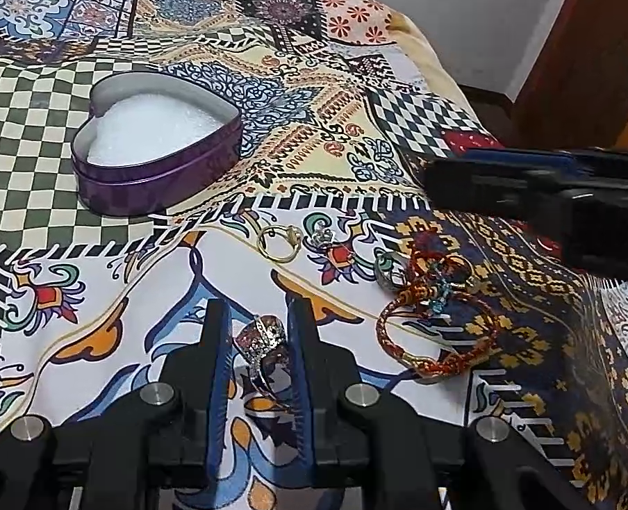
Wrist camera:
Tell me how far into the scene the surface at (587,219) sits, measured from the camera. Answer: Approximately 82 mm.
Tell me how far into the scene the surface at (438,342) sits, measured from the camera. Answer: Approximately 175 mm.
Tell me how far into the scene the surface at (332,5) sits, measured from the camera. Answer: Approximately 655 mm.
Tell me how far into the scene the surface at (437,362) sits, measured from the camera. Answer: Approximately 165 mm.
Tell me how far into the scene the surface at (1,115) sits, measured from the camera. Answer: Approximately 218 mm.
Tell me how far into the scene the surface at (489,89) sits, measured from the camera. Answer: Approximately 2083 mm.
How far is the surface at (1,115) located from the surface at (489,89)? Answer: I get 2349 mm.
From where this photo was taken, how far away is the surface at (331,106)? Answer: Around 297 mm.
